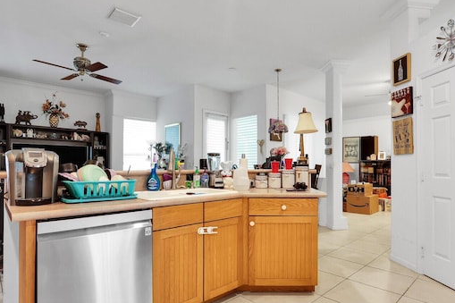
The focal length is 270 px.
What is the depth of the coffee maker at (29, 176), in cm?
149.5
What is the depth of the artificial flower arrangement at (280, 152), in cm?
361.7
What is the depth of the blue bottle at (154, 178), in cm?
241.4
